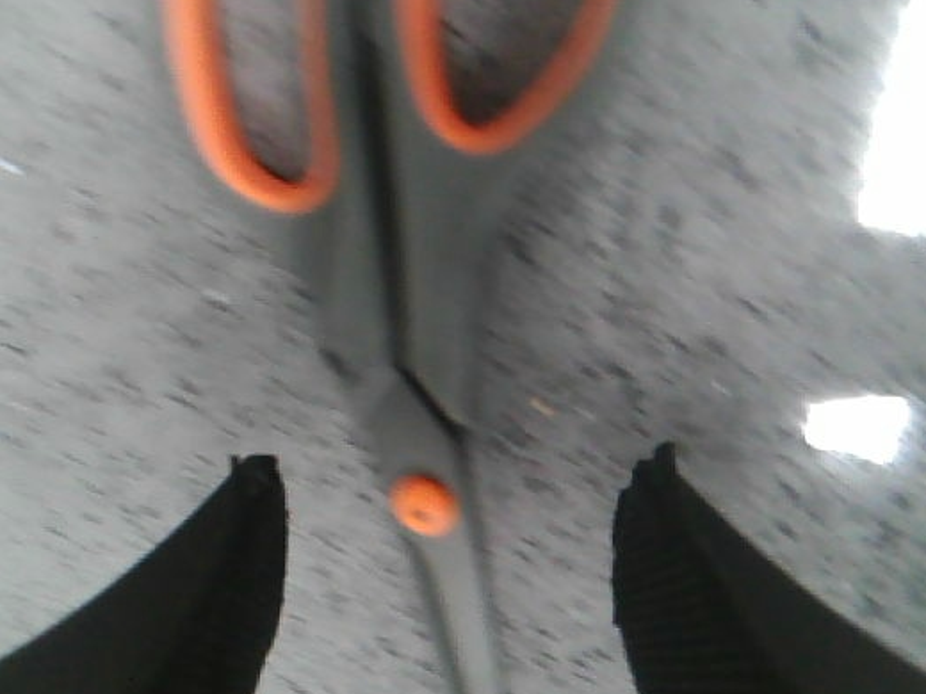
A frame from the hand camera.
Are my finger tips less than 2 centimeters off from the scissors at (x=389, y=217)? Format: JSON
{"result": false}
